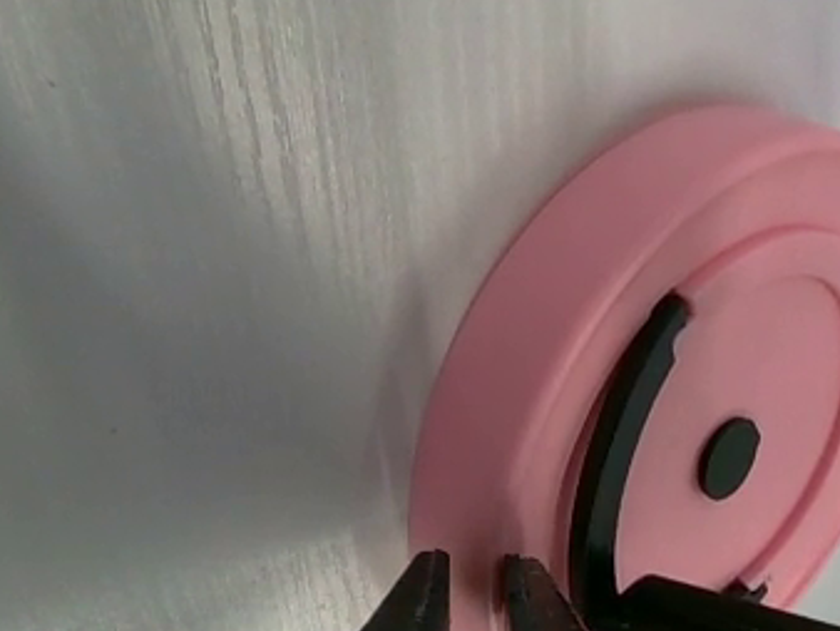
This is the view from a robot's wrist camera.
**Question:** From the jaws, how far left or right is the pink lid?
**Answer:** 4.7 centimeters to the right

**Question:** Project the fingertip-to-pink lid vector onto the approach axis: how long is it?
**Answer:** 4.6 centimeters

